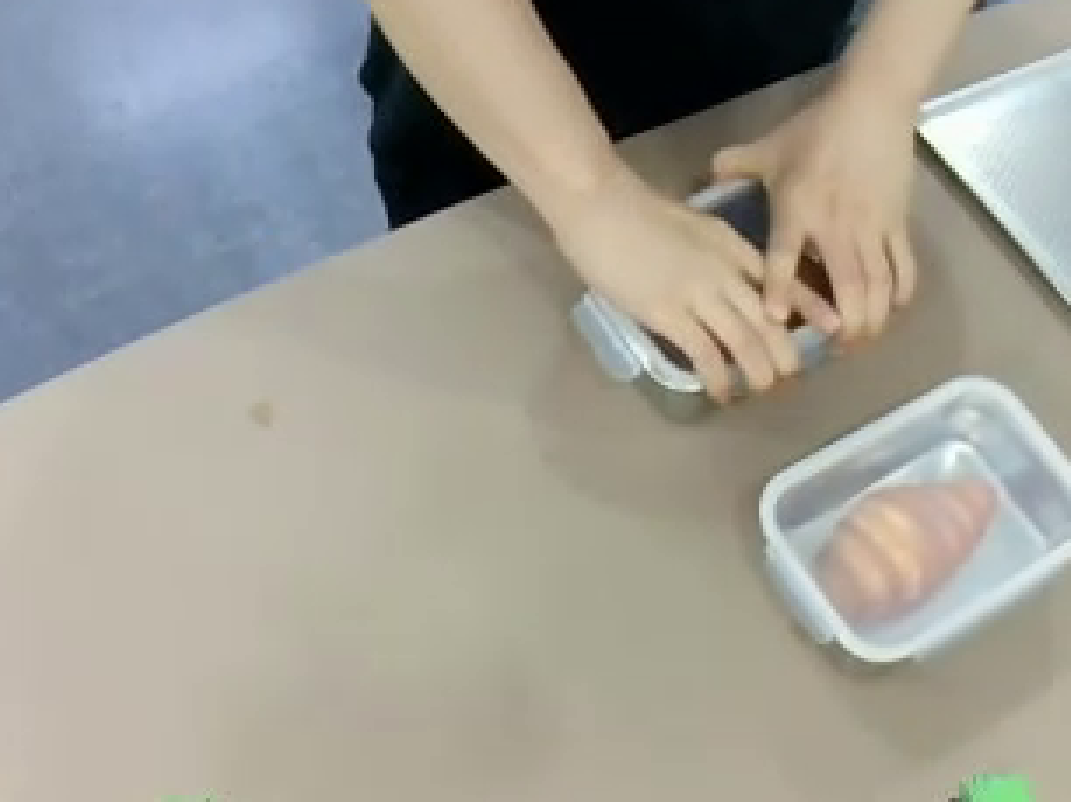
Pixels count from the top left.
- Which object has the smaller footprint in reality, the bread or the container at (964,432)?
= bread
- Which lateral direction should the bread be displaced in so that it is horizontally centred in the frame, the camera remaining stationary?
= left
